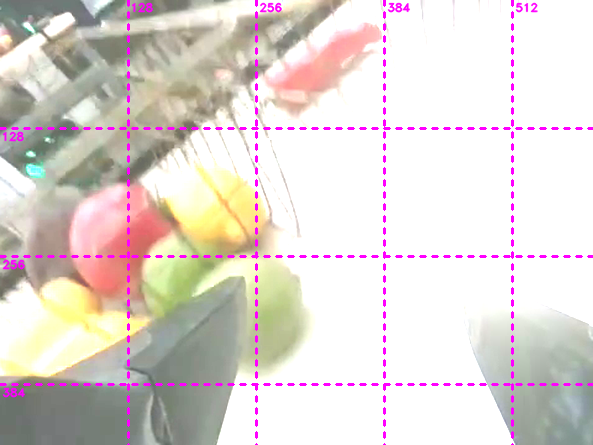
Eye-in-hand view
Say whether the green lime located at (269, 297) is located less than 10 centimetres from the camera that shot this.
no
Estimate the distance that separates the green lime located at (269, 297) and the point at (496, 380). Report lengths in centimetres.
~11.0 centimetres
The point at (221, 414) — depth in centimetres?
~8.8 centimetres
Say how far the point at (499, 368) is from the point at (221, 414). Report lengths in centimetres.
~6.2 centimetres
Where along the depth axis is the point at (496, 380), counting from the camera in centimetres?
~8.6 centimetres
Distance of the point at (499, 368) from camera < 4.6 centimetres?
no
